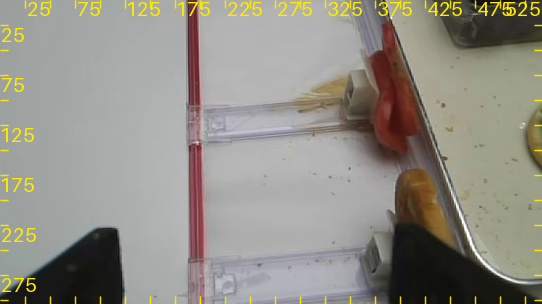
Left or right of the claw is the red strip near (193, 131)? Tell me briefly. Left!
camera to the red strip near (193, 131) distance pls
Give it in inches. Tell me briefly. 16.0 inches or so.
